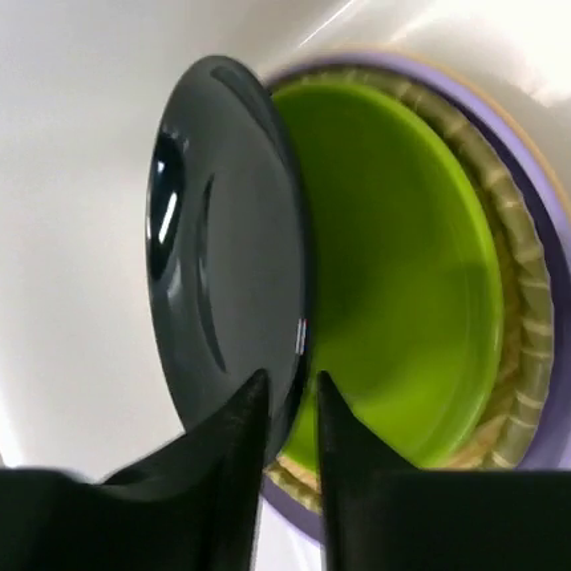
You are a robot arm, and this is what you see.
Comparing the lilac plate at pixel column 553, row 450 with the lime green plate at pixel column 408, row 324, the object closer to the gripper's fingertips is the lime green plate.
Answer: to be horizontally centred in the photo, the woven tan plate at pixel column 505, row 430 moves left.
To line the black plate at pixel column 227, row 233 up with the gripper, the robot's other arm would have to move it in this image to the right.
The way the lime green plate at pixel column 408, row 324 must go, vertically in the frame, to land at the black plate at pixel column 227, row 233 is up.
